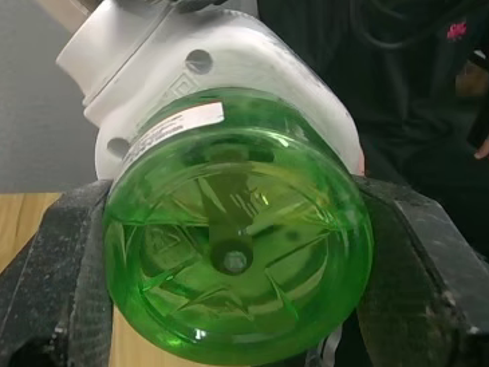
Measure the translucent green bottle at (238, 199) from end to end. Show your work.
Physical size ≈ 4.8 cm
Endpoints: (238, 89), (238, 364)
Size in the image = 364 - 89 = 275 px
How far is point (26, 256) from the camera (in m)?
0.072
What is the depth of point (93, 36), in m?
0.131
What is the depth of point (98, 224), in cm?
8.4
